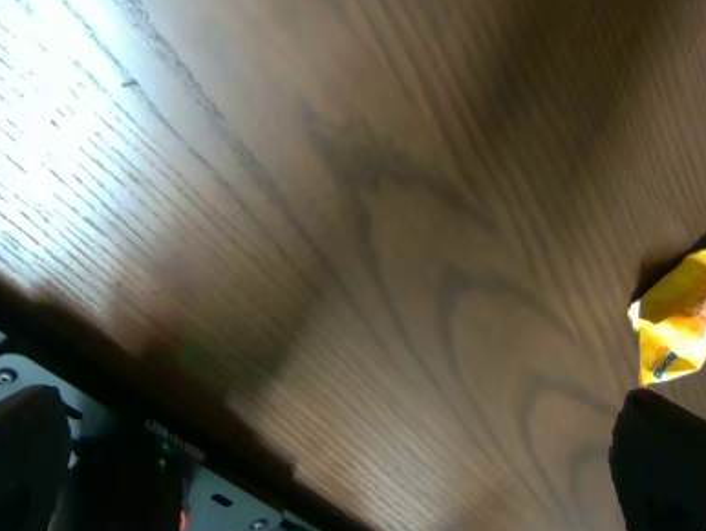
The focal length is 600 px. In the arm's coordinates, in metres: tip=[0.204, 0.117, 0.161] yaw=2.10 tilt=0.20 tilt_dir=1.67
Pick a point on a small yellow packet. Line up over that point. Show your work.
Small yellow packet: at (683, 314)
Where the gripper would land: (258, 73)
Gap right in the picture ≈ 0.214 m
Gap up in the picture ≈ -0.126 m
Picture right, in the arm's axes = (cos(yaw), sin(yaw)) = (cos(2.10), sin(2.10)) = (-0.505, 0.863)
Picture up, in the arm's axes = (-sin(yaw), cos(yaw)) = (-0.863, -0.505)
Move = gap right * picture right + gap up * picture up = 0.214 * (-0.505, 0.863) + (-0.126) * (-0.863, -0.505) = (0.001, 0.248) m
Goal = tip + move = (0.204, 0.117) + (0.001, 0.248) = (0.205, 0.365) m
Distance to move = sqrt(0.001^2 + 0.248^2) = 0.248 m
Lined up before moving (within 0.02 m)? 0.248 >= 0.02, so no
